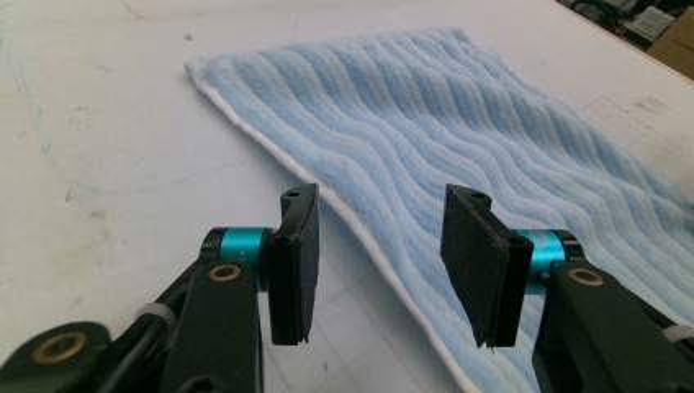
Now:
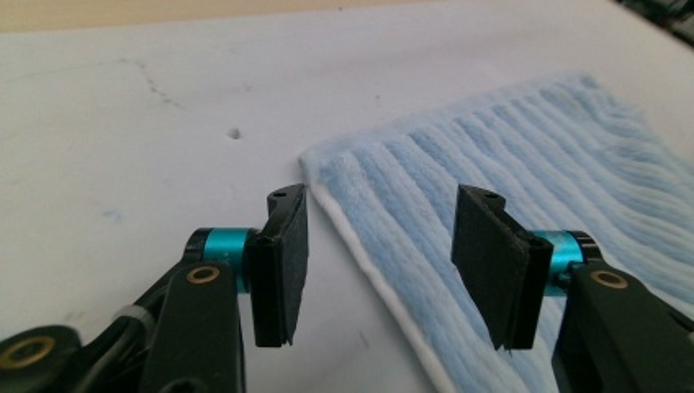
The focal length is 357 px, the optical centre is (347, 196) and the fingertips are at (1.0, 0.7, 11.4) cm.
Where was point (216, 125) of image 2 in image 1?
[175, 31]
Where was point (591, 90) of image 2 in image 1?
[456, 40]
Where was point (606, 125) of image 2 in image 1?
[461, 61]
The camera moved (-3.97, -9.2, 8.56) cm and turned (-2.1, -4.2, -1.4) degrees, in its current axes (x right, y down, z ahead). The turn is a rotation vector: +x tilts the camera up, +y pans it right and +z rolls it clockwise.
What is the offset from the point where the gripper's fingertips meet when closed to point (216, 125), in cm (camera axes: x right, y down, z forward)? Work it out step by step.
In image 1: (175, 31)
Lens distortion: small
Without the rotation = (175, 31) rotated by (2.1, 4.2, 1.4) degrees = (208, 17)
Parallax in y = 17 - 125 = -108 px
Pixels from centre = 17 - 196 = -179 px
Depth = (focal length · move down - pixels from centre · move ahead) / parallax = (357 · (-9.2) - (-179) · 8.56) / (-108) = (-3284.4 - (-1532.24)) / (-108) = -1752.16 / (-108) = 16.2 cm
Right of the camera = (x - centre x) · depth / focal length = (216 - 347) · 16.2 / 357 = -5.9 cm
Down from the camera = (y - centre y) · depth / focal length = (125 - 196) · 16.2 / 357 = -3.2 cm
From the fingertips = (right, down, depth) - fingertips = (-5.9, -3.2, 16.2) - (1.0, 0.7, 11.4) = (-6.9, -3.9, 4.8) cm
Between the fingers? no
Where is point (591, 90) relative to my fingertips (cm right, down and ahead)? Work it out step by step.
In image 1: (456, 40)
Lens distortion: small
Without the rotation = (456, 40) rotated by (2.1, 4.2, 1.4) degrees = (492, 23)
Parallax in x = 492 - 591 = -99 px
Pixels from centre = 492 - 347 = 145 px
Depth = (focal length · move right - pixels from centre · move ahead) / parallax = (357 · (-3.97) - 145 · 8.56) / (-99) = (-1417.29 - 1241.2) / (-99) = -2658.49 / (-99) = 26.9 cm
Right of the camera ≈ 18.7 cm
Down from the camera ≈ -8.1 cm
From the fingertips = (right, down, depth) - fingertips = (18.7, -8.1, 26.9) - (1.0, 0.7, 11.4) = (17.7, -8.8, 15.5) cm
Between the fingers? no
